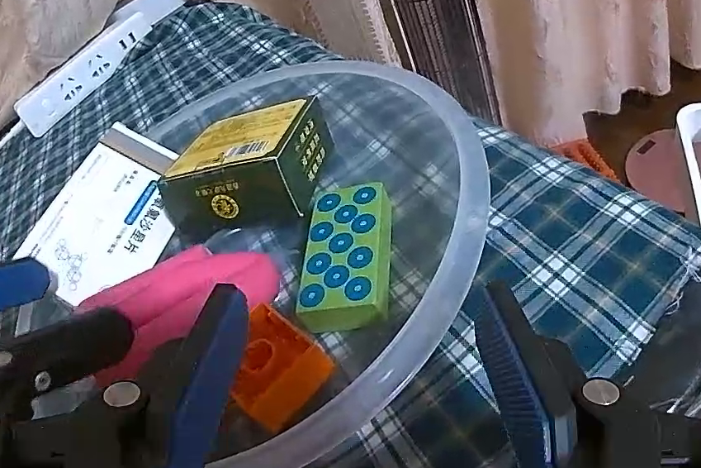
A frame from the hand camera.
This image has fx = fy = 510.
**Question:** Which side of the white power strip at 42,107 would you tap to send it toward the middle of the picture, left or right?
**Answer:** left

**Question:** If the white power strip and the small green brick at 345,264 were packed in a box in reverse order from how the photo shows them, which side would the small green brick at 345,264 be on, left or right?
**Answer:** left

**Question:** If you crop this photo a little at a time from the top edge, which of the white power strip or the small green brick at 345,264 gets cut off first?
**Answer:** the white power strip

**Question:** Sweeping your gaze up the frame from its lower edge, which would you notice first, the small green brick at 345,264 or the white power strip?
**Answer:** the small green brick

